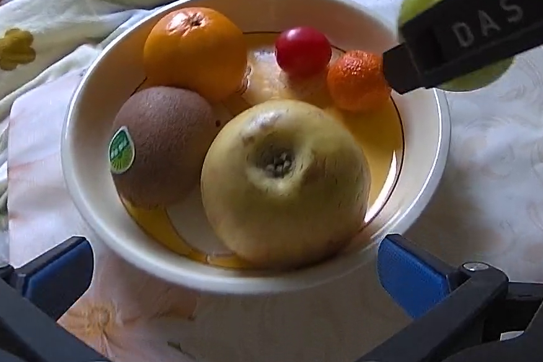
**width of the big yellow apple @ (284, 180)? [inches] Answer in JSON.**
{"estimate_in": 2.6}

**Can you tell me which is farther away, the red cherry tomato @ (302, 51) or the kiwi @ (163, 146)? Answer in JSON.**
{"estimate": "red cherry tomato"}

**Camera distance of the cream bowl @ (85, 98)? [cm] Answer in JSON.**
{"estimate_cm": 24.1}

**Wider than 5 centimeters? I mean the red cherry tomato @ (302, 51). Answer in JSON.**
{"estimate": false}

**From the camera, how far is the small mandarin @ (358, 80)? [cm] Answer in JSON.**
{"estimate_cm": 22.9}

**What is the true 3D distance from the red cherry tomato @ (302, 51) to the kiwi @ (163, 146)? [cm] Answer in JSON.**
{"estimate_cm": 9.9}

